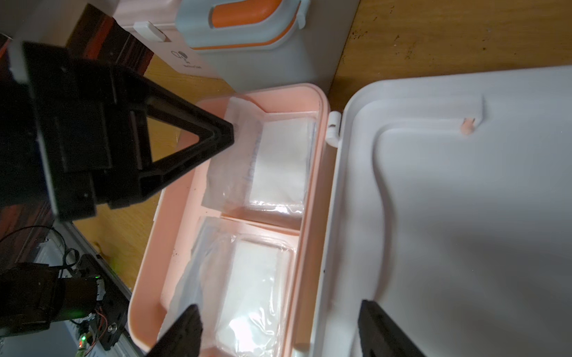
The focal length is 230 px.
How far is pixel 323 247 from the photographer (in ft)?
0.538

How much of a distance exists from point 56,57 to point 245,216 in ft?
0.482

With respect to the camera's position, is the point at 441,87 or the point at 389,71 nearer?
the point at 441,87

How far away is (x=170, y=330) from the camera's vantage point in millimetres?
78

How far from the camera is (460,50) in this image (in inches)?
10.84

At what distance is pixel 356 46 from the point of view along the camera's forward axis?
1.109 ft

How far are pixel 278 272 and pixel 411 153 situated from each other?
0.416 ft

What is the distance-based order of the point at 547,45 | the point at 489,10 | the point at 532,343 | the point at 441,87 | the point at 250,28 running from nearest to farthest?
1. the point at 532,343
2. the point at 441,87
3. the point at 250,28
4. the point at 547,45
5. the point at 489,10

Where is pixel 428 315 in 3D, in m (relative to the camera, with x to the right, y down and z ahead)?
(0.086, 0.078, 0.144)

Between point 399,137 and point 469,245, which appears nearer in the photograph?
point 469,245

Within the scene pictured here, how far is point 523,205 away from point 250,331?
191 mm

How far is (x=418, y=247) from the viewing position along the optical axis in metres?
0.155

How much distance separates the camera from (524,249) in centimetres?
13.7

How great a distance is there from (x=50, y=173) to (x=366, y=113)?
7.48 inches

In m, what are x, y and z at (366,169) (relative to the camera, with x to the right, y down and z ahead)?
(0.059, -0.006, 0.173)

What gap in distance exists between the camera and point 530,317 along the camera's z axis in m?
0.130

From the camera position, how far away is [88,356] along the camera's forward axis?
1.260 ft

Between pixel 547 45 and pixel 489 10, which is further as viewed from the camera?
pixel 489 10

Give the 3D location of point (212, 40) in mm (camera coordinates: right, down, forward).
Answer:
(-81, -140, 254)

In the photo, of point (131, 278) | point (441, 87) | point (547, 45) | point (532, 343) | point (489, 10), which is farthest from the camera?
point (131, 278)

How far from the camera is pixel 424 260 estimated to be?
15.2 centimetres

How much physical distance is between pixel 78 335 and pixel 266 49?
56.2 centimetres

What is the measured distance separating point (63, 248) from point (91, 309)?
235 mm
